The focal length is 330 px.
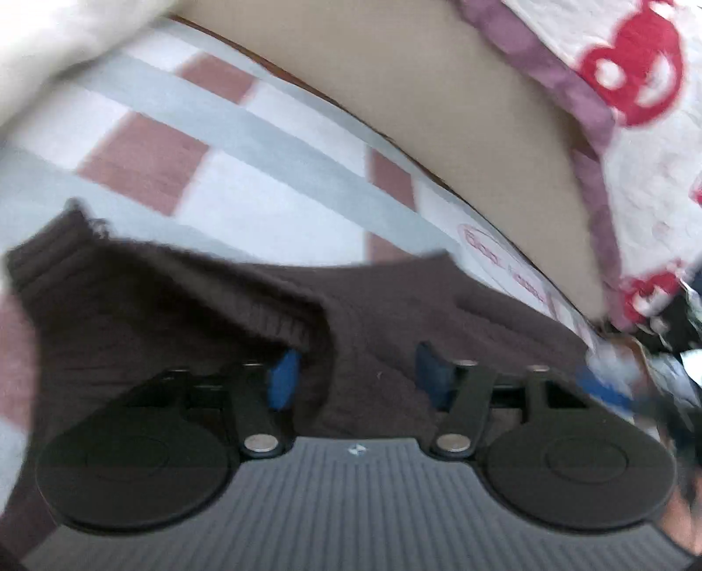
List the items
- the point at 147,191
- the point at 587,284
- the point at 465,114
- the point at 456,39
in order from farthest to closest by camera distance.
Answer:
the point at 587,284, the point at 465,114, the point at 456,39, the point at 147,191

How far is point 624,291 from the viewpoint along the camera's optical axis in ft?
1.81

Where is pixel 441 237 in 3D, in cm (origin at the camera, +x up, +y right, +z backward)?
(4.5, 8.6, -32.5)

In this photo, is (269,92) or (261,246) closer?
(261,246)

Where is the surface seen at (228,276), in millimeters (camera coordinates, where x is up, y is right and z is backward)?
(3, -56, -134)

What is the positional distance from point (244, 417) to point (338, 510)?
0.04 m

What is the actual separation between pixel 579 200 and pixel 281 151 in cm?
44.5

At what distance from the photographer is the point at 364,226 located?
0.852ft

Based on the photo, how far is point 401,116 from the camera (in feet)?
1.20

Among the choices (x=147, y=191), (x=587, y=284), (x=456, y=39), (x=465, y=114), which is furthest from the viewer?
(x=587, y=284)

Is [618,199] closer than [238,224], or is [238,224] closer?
[238,224]

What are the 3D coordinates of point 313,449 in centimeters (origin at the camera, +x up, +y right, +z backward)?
(-3.5, -0.9, -6.1)

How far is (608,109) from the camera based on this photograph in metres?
0.25

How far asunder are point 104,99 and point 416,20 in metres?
0.31

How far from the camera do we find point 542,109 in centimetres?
32.2

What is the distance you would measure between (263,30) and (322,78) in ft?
0.32

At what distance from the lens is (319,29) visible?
28.4 centimetres

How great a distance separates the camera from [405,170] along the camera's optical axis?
13.87 inches

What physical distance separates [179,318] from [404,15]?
0.35 metres

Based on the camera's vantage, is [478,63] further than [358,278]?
Yes

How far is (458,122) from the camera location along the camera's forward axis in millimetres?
362

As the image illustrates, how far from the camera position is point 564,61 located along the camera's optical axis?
10.11 inches

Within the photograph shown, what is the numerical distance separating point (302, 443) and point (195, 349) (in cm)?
9.2
